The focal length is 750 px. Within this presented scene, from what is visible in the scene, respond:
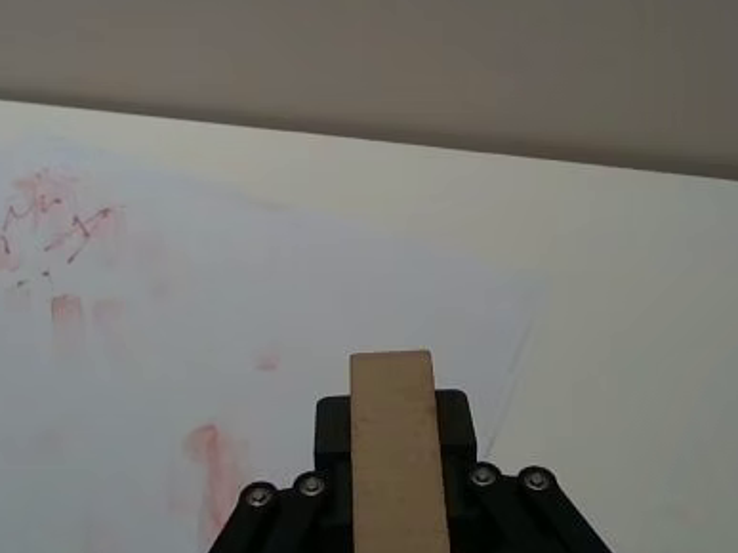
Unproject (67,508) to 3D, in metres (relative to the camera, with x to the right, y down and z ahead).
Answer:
(-0.108, 0.083, 0.274)

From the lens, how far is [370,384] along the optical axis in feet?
0.513

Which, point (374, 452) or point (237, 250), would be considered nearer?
point (374, 452)

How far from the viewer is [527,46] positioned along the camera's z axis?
0.338 m

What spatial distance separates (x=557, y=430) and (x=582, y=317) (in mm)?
52

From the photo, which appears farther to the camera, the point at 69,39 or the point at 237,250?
the point at 69,39

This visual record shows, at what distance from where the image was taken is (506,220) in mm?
344

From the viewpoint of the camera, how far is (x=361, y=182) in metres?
0.368

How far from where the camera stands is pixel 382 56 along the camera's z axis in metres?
0.359

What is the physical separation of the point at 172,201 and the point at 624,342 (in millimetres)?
218

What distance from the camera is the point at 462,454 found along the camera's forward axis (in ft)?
0.492

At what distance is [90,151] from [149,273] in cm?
10.0

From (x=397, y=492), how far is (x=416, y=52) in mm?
258

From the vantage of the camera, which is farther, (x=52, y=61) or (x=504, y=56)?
(x=52, y=61)

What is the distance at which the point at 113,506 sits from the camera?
0.897ft

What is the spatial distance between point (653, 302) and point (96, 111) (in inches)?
12.34

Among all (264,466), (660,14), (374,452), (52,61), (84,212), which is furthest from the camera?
(52,61)

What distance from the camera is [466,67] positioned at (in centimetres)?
35.4

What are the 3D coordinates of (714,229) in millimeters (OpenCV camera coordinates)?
(154, -21, 331)

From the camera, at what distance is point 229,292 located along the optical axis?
32.7cm

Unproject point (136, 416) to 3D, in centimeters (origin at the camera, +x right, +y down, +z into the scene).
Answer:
(-9.0, 5.4, 29.4)

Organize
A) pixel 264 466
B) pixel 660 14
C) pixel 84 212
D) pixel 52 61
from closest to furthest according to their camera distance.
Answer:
pixel 264 466
pixel 660 14
pixel 84 212
pixel 52 61

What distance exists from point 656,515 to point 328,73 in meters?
0.248
